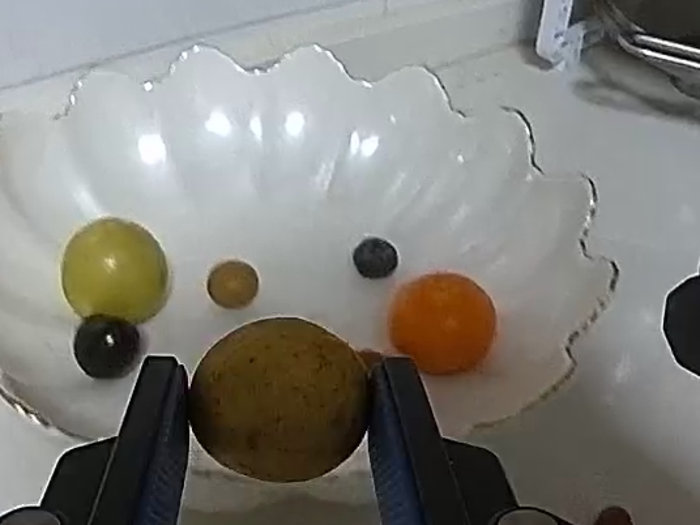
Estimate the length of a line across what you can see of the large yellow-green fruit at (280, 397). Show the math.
Real span ≈ 2.4 cm
Edge pixels: (280, 318), (280, 481)
Apparent span = 481 - 318 = 163 px
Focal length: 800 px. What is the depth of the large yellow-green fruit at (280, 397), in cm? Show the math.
Depth = focal length * real span / apparent span = 800 * 2.4 / 163 = 11.8 cm
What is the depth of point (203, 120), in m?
0.435
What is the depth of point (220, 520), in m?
0.279
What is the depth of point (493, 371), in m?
0.313
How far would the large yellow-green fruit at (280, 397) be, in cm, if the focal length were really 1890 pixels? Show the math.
Depth = focal length * real span / apparent span = 1890 * 2.4 / 163 = 27.8 cm
